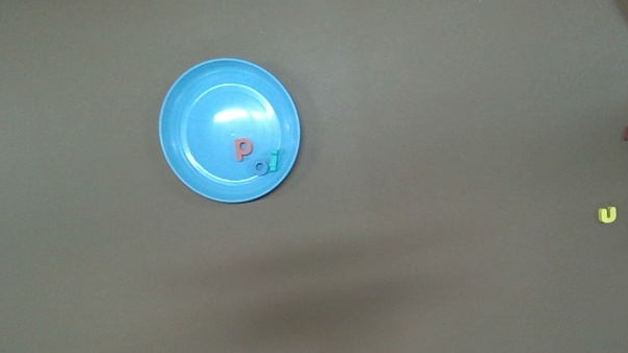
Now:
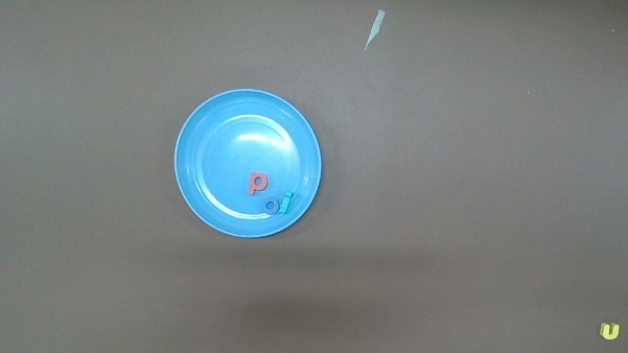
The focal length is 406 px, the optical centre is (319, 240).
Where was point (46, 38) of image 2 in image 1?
[15, 56]
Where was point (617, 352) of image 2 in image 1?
[618, 232]
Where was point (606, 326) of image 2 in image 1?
[603, 210]
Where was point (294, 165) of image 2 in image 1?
[273, 124]
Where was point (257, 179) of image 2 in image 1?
[242, 144]
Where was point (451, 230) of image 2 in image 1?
[435, 151]
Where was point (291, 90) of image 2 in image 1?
[253, 52]
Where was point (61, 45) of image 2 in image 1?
[30, 60]
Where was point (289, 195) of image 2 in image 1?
[276, 153]
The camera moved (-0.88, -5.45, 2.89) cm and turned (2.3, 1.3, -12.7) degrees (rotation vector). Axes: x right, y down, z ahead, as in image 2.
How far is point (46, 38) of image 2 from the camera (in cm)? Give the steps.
Match in image 1: (15, 56)
Lens distortion: small
Corrected for the turn = (15, 56) rotated by (-2.3, -1.3, 12.7) degrees = (53, 10)
Parallax in y = 10 - 38 = -28 px
Pixels from centre = 10 - 240 = -230 px
Depth = (focal length * move down - pixels from centre * move ahead) / parallax = (406 * (-5.45) - (-230) * 2.89) / (-28) = (-2212.7 - (-664.7)) / (-28) = -1548 / (-28) = 55.3 cm
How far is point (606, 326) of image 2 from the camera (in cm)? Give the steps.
Match in image 1: (603, 210)
Lens distortion: small
Corrected for the turn = (603, 210) rotated by (-2.3, -1.3, 12.7) degrees = (588, 288)
Parallax in y = 288 - 326 = -38 px
Pixels from centre = 288 - 240 = 48 px
Depth = (focal length * move down - pixels from centre * move ahead) / parallax = (406 * (-5.45) - 48 * 2.89) / (-38) = (-2212.7 - 138.72) / (-38) = -2351.42 / (-38) = 61.9 cm
